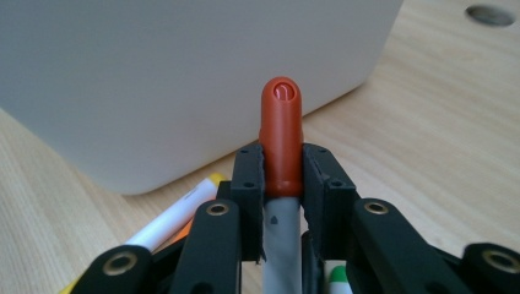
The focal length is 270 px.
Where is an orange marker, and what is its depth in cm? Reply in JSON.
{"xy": [280, 136], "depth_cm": 10.3}
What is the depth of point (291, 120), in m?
0.106
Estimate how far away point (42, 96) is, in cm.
9.8
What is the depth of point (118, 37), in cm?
9.4
